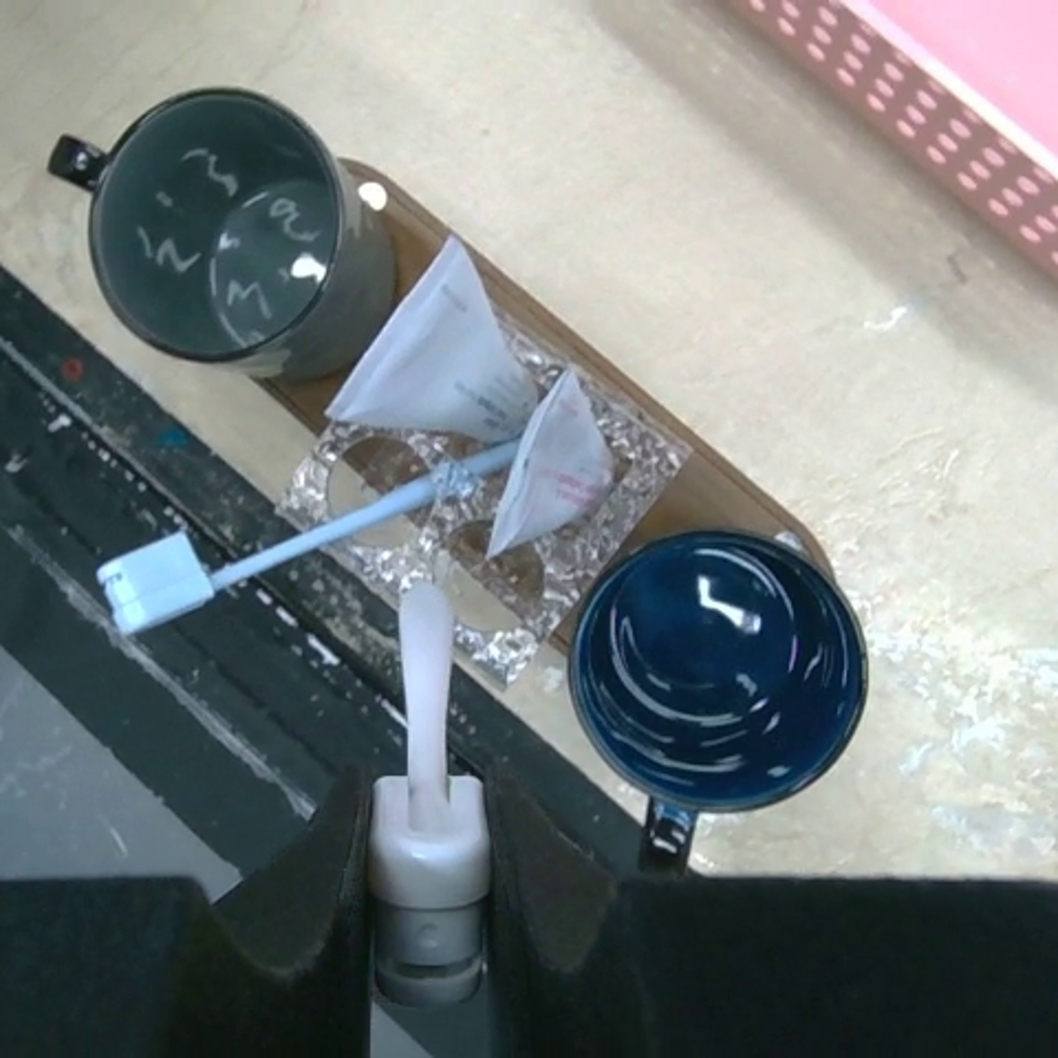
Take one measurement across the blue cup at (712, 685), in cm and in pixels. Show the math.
Real size ≈ 8.8 cm
Edges: (590, 737), (856, 624)
Apparent size = √((856 - 590)² + (737 - 624)²) = 289 px
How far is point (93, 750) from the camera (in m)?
0.458
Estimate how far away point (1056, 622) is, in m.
0.374
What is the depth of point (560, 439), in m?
0.246
